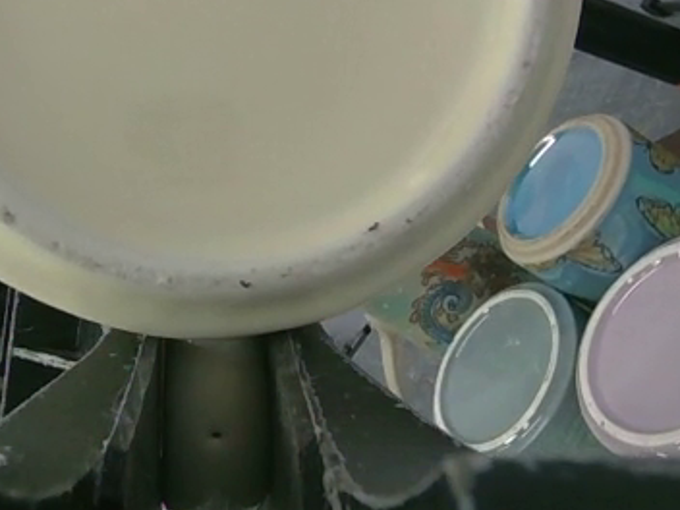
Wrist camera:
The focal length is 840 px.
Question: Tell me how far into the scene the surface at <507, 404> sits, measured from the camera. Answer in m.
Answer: Approximately 0.426 m.

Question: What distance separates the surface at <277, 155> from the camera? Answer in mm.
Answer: It's 107 mm away.

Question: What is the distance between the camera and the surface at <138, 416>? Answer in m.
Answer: That's 0.086 m.

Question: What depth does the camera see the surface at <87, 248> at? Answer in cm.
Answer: About 10.0 cm from the camera.

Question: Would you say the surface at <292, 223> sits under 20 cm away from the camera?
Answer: yes

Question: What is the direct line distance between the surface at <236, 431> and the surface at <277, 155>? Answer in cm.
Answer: 4.0 cm

